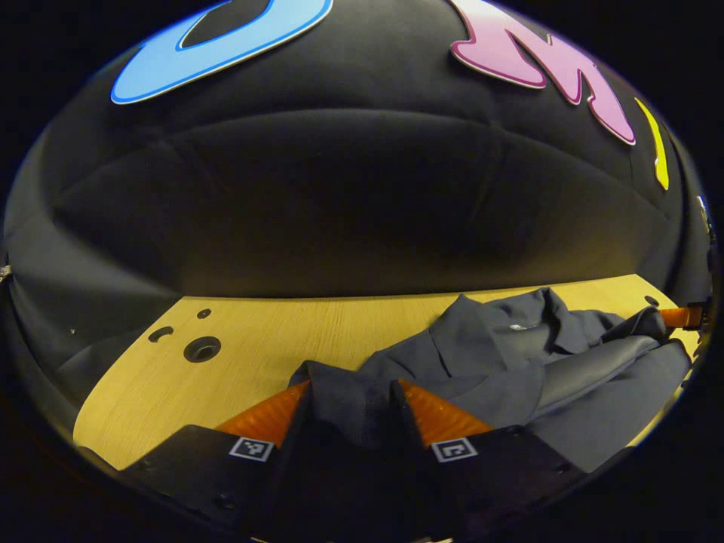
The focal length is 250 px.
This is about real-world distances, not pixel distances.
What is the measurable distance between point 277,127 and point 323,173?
67mm

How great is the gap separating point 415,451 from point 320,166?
0.767 feet

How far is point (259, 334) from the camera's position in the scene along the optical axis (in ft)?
0.896

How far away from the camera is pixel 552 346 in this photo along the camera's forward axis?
21.0 cm

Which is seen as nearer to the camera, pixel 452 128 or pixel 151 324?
pixel 452 128

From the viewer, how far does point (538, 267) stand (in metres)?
0.298

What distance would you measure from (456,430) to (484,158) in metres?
0.245

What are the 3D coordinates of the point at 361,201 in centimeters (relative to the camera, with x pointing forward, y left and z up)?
(22.6, 0.0, 7.7)

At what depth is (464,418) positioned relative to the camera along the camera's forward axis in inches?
3.32

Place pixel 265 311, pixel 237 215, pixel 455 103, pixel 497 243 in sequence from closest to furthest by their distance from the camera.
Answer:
pixel 455 103, pixel 237 215, pixel 497 243, pixel 265 311

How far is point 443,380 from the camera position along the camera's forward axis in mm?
193

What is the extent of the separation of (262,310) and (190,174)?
0.738ft

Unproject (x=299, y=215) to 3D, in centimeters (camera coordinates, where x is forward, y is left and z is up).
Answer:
(23.3, 6.3, 6.5)

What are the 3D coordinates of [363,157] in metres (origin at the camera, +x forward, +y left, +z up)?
(0.193, -0.002, 0.115)

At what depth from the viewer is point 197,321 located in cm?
29.3

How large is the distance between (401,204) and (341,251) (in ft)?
0.296

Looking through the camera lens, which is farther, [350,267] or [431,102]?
[350,267]

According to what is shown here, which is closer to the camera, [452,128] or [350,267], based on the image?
[452,128]

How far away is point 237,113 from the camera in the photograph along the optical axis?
15.0 centimetres

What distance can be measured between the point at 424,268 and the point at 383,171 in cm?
14.6

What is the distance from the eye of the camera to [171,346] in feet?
0.783

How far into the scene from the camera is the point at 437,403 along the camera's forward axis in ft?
0.343

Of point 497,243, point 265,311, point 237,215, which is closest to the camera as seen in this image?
point 237,215
